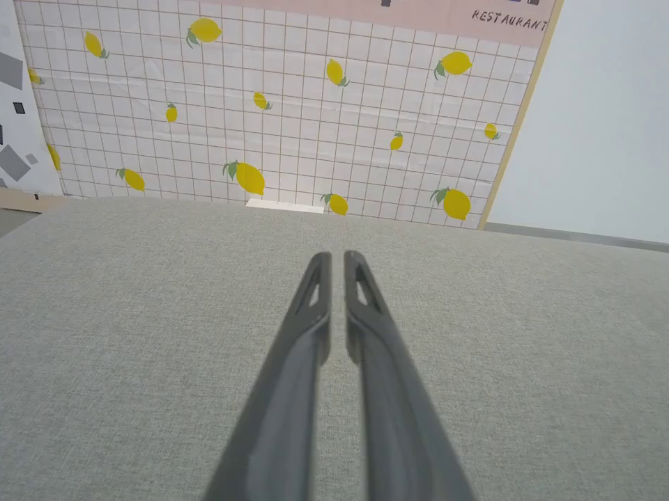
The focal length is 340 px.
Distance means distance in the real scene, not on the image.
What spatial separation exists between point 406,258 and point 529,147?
90.5 centimetres

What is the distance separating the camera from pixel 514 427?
217 mm

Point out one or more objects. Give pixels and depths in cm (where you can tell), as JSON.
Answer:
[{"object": "white grid-tiled lemon-print panel", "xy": [298, 119], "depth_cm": 85.3}, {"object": "pink band", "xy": [437, 17]}]

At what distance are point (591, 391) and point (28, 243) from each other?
1.723 ft

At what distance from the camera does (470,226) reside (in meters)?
0.999

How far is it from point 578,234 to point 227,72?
1239 mm

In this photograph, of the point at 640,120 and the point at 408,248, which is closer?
the point at 408,248

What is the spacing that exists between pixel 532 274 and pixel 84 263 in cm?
45.8

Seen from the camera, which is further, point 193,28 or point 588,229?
point 588,229

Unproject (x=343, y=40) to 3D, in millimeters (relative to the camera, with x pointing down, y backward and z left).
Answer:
(-485, -759, -22)

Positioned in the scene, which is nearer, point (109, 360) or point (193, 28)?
point (109, 360)

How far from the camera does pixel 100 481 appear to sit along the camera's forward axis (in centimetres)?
17.0

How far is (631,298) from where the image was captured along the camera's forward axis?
1.171 ft

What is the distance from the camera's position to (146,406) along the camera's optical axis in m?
0.204

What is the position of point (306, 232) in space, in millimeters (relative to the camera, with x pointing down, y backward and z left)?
(-22, -400, 33)

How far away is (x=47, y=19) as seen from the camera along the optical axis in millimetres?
733

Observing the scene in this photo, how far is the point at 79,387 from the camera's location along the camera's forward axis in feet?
0.684

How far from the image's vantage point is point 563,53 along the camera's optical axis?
2.935 ft
